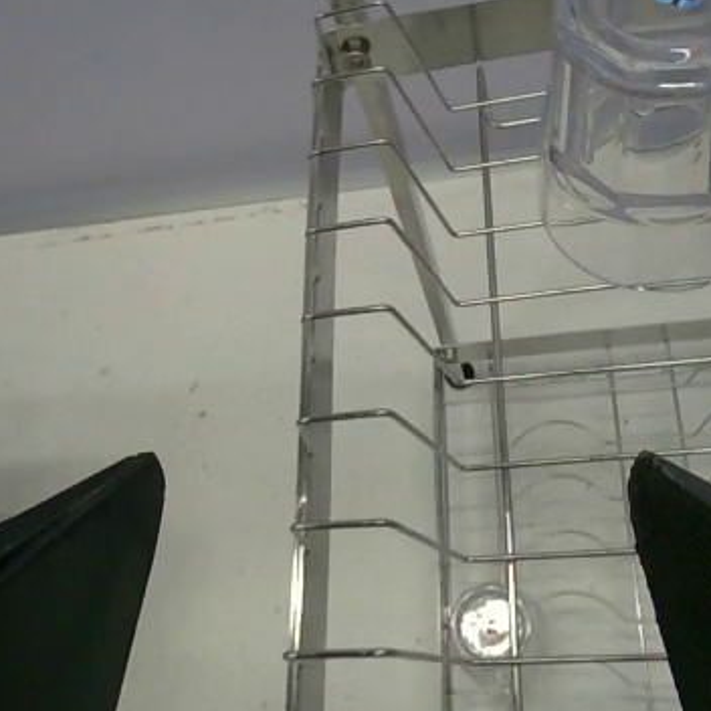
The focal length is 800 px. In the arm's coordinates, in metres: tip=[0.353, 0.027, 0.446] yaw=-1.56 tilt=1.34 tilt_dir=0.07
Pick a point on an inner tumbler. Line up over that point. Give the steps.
Inner tumbler: at (687, 5)
Going straight down, the gripper lands at: (530, 651)
Error right in the image ≈ 0.072 m
Error up in the image ≈ 0.116 m
Image right, in the arm's axes = (cos(yaw), sin(yaw)) = (cos(-1.56), sin(-1.56)) = (0.011, -1.000)
Image up, in the arm's axes = (-sin(yaw), cos(yaw)) = (1.000, 0.011)
Move = error right * image right + error up * image up = 0.072 * (0.011, -1.000) + 0.116 * (1.000, 0.011) = (0.117, -0.071) m
New position = tip + move = (0.353, 0.027) + (0.117, -0.071) = (0.470, -0.044) m
Distance to move = sqrt(0.117^2 + (-0.071)^2) = 0.137 m
Lined up already (within 0.02 m)? 0.137 >= 0.02, so no
